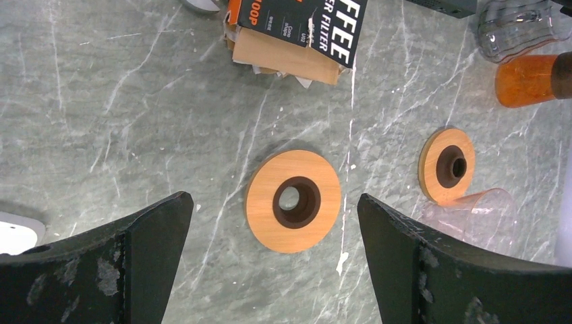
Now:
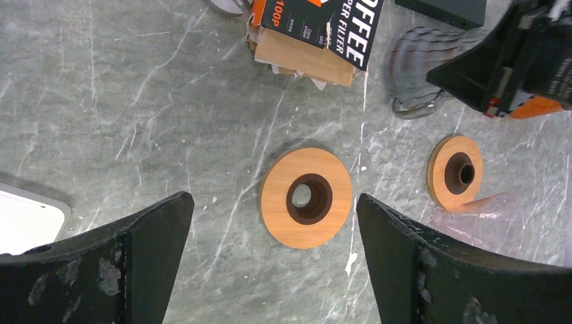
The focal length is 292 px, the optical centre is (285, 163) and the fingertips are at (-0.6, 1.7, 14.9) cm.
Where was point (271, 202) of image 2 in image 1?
[257, 208]
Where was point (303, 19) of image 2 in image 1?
[283, 16]
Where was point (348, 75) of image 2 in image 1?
[333, 73]
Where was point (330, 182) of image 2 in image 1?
[318, 184]
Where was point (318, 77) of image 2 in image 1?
[301, 76]
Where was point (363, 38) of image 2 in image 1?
[349, 33]
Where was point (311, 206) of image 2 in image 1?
[299, 209]
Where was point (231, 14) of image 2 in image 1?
[206, 12]
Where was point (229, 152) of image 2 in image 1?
[212, 157]
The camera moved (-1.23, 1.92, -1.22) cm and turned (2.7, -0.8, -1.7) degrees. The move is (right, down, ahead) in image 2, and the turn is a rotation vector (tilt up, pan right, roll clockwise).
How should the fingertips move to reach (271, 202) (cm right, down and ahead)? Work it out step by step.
Same point in image 1: (257, 208)
Lens distortion: small
With the camera's turn undone = (257, 208) rotated by (-2.7, 0.8, 1.7) degrees = (259, 221)
Shift in y = 221 - 202 = 19 px
Pixels from centre = 221 - 163 = 58 px
Depth = (focal length * move down - pixels from centre * move ahead) / shift = (292 * 1.92 - 58 * (-1.22)) / 19 = (560.64 - (-70.76)) / 19 = 631.4 / 19 = 33.2 cm
Right of the camera = (x - centre x) * depth / focal length = (271 - 285) * 33.2 / 292 = -1.6 cm
Down from the camera = (y - centre y) * depth / focal length = (202 - 163) * 33.2 / 292 = 4.4 cm
From the fingertips = (right, down, depth) - fingertips = (-1.6, 4.4, 33.2) - (-0.6, 1.7, 14.9) = (-1.0, 2.7, 18.3) cm
Would closing now pinch that exact spot? no
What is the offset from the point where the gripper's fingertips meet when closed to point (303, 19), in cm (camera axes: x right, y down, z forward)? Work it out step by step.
Same point in image 1: (283, 16)
Lens distortion: small
With the camera's turn undone = (283, 16) rotated by (-2.7, 0.8, 1.7) degrees = (291, 33)
Shift in y = 33 - 19 = 14 px
Pixels from centre = 33 - 163 = -130 px
Depth = (focal length * move down - pixels from centre * move ahead) / shift = (292 * 1.92 - (-130) * (-1.22)) / 14 = (560.64 - 158.6) / 14 = 402.04 / 14 = 28.7 cm
Right of the camera = (x - centre x) * depth / focal length = (303 - 285) * 28.7 / 292 = 1.8 cm
Down from the camera = (y - centre y) * depth / focal length = (19 - 163) * 28.7 / 292 = -14.2 cm
From the fingertips = (right, down, depth) - fingertips = (1.8, -14.2, 28.7) - (-0.6, 1.7, 14.9) = (2.4, -15.9, 13.8) cm
Would closing now pinch that exact spot? no
